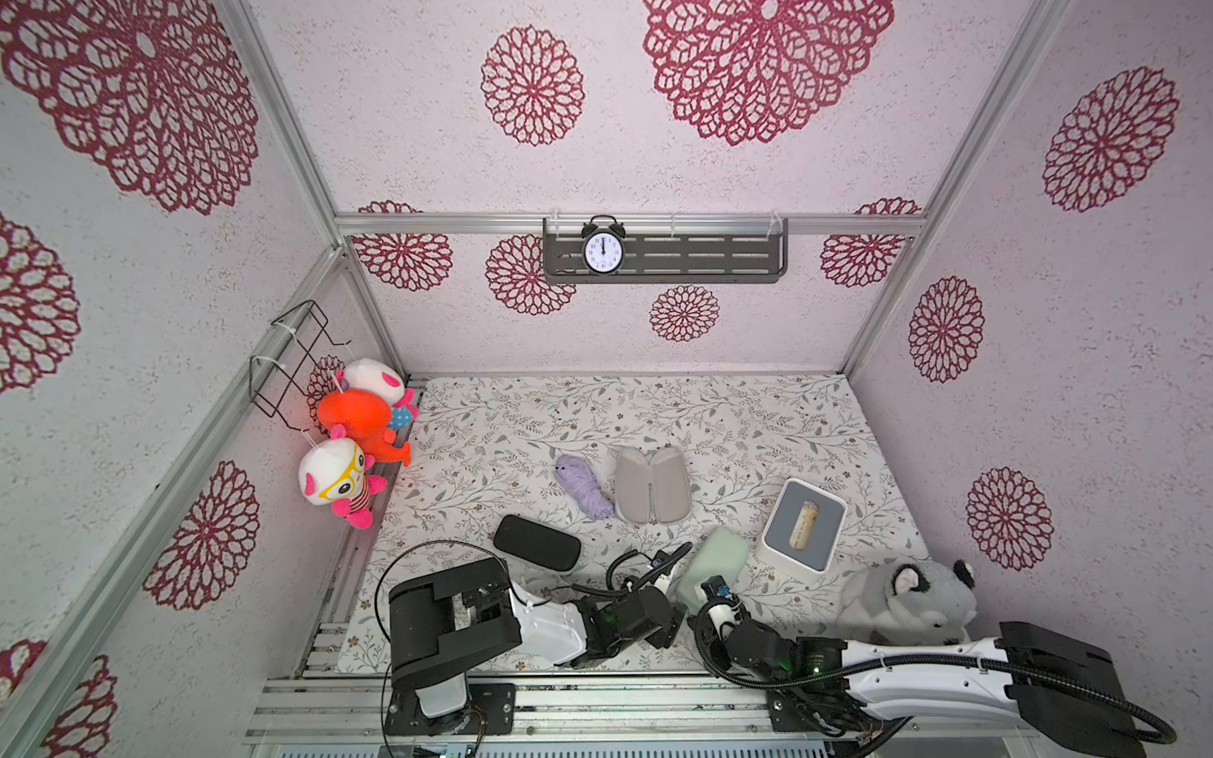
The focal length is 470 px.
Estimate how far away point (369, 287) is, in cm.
106.5
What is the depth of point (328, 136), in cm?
83.4
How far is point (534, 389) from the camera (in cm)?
121.5
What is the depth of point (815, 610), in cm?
86.3
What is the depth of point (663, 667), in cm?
80.3
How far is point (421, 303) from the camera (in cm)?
111.1
